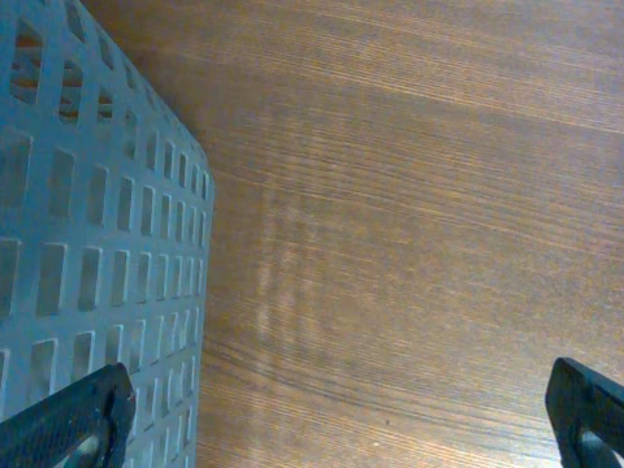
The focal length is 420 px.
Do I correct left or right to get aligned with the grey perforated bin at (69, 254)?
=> left
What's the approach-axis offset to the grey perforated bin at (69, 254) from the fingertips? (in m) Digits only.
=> 0.074
